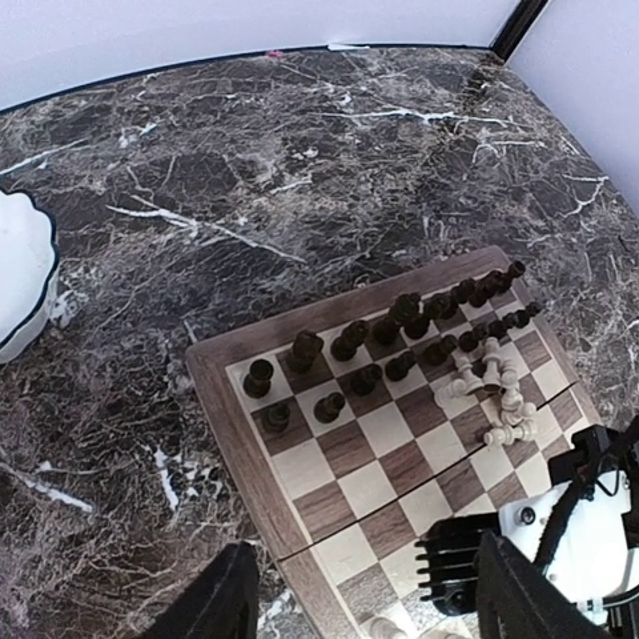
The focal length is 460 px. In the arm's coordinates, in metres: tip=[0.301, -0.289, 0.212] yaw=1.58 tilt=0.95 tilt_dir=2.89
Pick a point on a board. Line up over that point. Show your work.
Board: at (344, 493)
Where the gripper would land: (260, 550)
Offset right in the image ≈ 0.046 m
Offset up in the image ≈ 0.037 m
Image right, in the arm's axes = (cos(yaw), sin(yaw)) = (cos(1.58), sin(1.58)) = (-0.009, 1.000)
Image up, in the arm's axes = (-sin(yaw), cos(yaw)) = (-1.000, -0.009)
Move = offset right × image right + offset up × image up = 0.046 × (-0.009, 1.000) + 0.037 × (-1.000, -0.009) = (-0.037, 0.046) m
New position = tip + move = (0.301, -0.289) + (-0.037, 0.046) = (0.264, -0.243) m
Distance to move = √((-0.037)² + 0.046²) = 0.059 m
Lined up before the move (within 0.02 m)? 0.059 ≥ 0.02, so no
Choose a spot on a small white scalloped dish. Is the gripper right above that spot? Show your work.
Small white scalloped dish: at (0, 252)
Where the gripper would land: (260, 550)
Offset right in the image ≈ -0.222 m
Offset up in the image ≈ 0.180 m
Image right, in the arm's axes = (cos(yaw), sin(yaw)) = (cos(1.58), sin(1.58)) = (-0.009, 1.000)
Image up, in the arm's axes = (-sin(yaw), cos(yaw)) = (-1.000, -0.009)
Move = offset right × image right + offset up × image up = -0.222 × (-0.009, 1.000) + 0.180 × (-1.000, -0.009) = (-0.178, -0.224) m
New position = tip + move = (0.301, -0.289) + (-0.178, -0.224) = (0.123, -0.513) m
Distance to move = √((-0.178)² + (-0.224)²) = 0.286 m
Lined up (within 0.02 m)? 0.286 ≥ 0.02, so no
